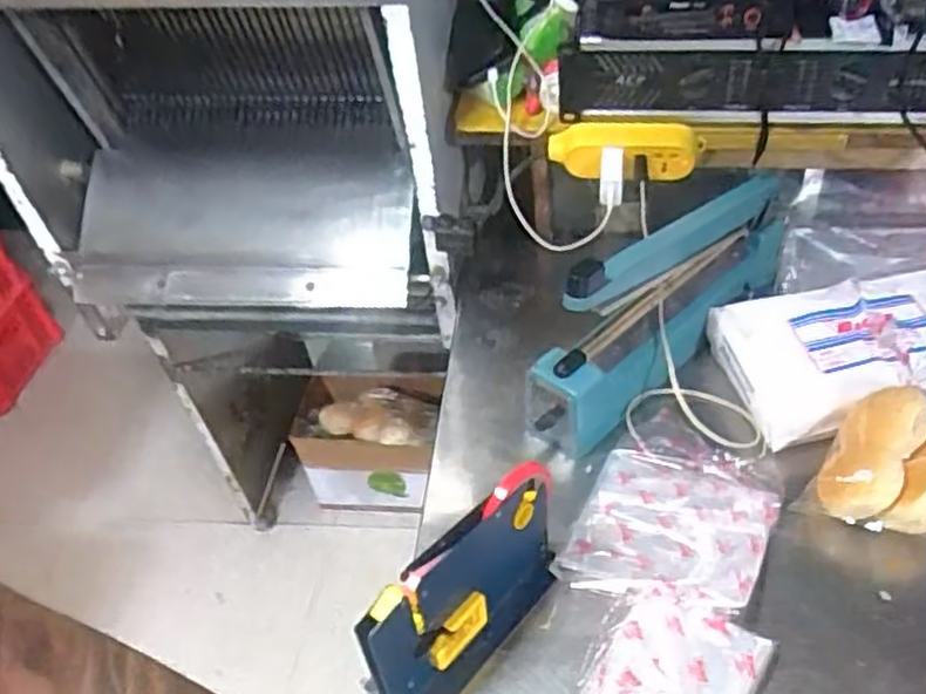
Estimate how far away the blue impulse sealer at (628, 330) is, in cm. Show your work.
Edges: (526, 417), (782, 181)
True size ~ 39.2 cm
Size in pixels = sqrt((782 - 526)**2 + (417 - 181)**2) = 348 px
Focal length ~ 800 px
Distance from the camera = focal length * true size / size in pixels = 800 * 39.2 / 348 = 90.1 cm
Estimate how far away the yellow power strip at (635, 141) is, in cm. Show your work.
Edges: (547, 148), (699, 152)
True size ~ 17.6 cm
Size in pixels = sqrt((699 - 547)**2 + (152 - 148)**2) = 152 px
Distance from the camera = focal length * true size / size in pixels = 800 * 17.6 / 152 = 92.6 cm
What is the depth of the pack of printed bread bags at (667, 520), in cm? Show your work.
Edges: (580, 511), (768, 546)
True size ~ 18.5 cm
Size in pixels = sqrt((768 - 580)**2 + (546 - 511)**2) = 191 px
Distance from the camera = focal length * true size / size in pixels = 800 * 18.5 / 191 = 77.5 cm
